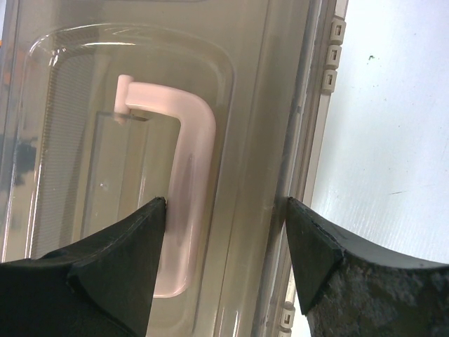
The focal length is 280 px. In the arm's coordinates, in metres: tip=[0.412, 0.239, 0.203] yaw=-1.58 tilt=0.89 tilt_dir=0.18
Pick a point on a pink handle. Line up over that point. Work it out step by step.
Pink handle: pixel (187, 186)
Where the gripper would land: (225, 205)
Offset right in the picture ~ -0.013 m
Offset up in the picture ~ 0.012 m
Picture right, in the arm's axes = (cos(yaw), sin(yaw)) = (cos(-1.58), sin(-1.58)) = (-0.009, -1.000)
Picture up, in the arm's axes = (-sin(yaw), cos(yaw)) = (1.000, -0.009)
Move = offset right * picture right + offset up * picture up = -0.013 * (-0.009, -1.000) + 0.012 * (1.000, -0.009) = (0.012, 0.013) m
Goal = tip + move = (0.412, 0.239) + (0.012, 0.013) = (0.424, 0.252) m
Length of the move = sqrt(0.012**2 + 0.013**2) = 0.018 m
Already lined up (within 0.02 m)? 0.018 < 0.02, so yes
